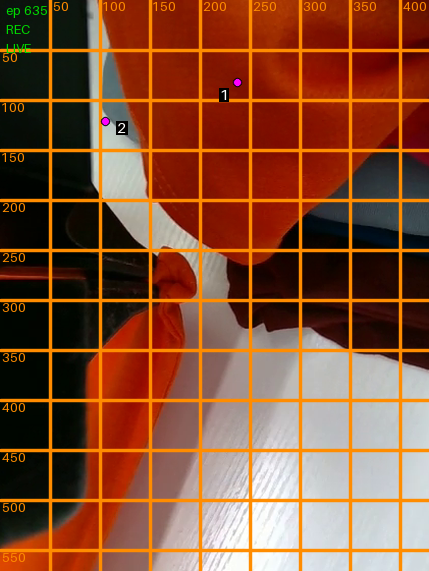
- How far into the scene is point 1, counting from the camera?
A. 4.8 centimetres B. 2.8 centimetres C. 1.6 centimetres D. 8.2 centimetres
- D.
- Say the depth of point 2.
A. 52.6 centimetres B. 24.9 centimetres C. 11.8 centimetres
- B.
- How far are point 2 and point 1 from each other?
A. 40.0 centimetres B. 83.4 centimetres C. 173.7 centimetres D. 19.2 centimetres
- D.
